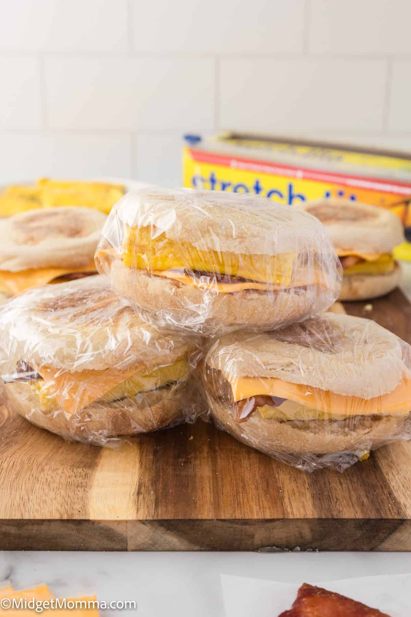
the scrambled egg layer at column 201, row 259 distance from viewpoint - 40.9 cm
